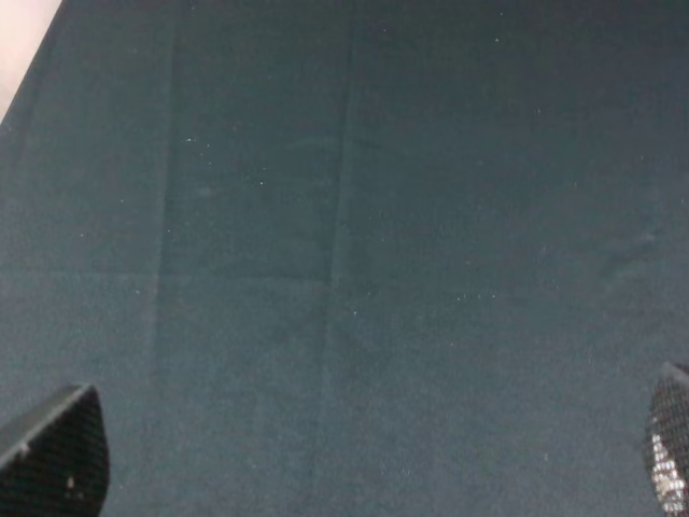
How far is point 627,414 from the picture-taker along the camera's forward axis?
350 millimetres

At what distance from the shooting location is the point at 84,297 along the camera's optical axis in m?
0.37

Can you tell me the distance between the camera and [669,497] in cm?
10.1

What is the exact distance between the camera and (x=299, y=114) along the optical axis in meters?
0.45

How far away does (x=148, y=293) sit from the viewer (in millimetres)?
376

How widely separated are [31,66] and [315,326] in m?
0.28

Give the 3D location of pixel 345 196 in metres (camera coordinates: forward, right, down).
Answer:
(0.417, 0.001, -0.037)

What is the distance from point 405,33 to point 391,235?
18.2cm

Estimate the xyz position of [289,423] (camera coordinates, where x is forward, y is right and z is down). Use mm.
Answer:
(339, -28, 87)

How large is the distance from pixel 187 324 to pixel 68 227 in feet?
0.33

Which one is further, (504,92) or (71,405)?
(504,92)

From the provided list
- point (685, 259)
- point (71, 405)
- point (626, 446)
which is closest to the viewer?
point (71, 405)

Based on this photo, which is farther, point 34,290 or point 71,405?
point 34,290

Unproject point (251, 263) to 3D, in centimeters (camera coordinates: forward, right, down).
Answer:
(38.9, -5.5, 0.5)

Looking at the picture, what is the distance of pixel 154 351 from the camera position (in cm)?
35.8

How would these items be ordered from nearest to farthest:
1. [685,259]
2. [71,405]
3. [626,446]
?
[71,405], [626,446], [685,259]

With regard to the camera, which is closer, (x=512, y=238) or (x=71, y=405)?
(x=71, y=405)

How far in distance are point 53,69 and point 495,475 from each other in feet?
1.29

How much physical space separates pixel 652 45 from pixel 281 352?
1.212 ft

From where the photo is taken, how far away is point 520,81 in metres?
0.48

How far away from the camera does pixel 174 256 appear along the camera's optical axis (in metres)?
0.39

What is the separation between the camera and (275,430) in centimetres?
33.8

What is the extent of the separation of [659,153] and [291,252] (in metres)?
0.26
